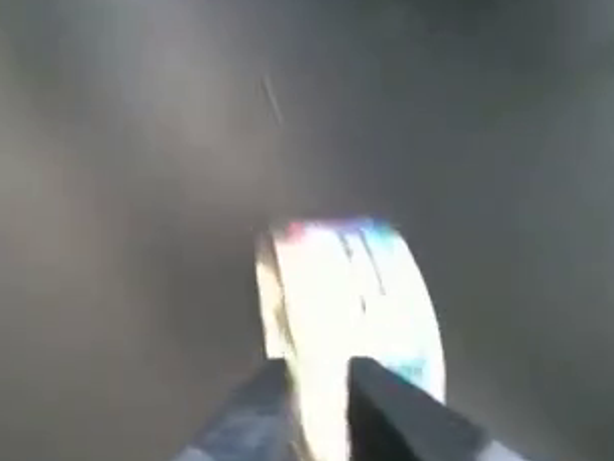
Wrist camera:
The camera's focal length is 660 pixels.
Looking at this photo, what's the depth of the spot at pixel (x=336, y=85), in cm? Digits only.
28.0

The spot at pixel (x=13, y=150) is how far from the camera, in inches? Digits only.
10.5

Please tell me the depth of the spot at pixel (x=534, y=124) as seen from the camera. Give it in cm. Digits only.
28.8

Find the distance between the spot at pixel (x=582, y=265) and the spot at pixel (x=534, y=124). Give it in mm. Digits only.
64

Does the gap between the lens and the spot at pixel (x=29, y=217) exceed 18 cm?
yes

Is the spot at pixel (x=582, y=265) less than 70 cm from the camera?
yes

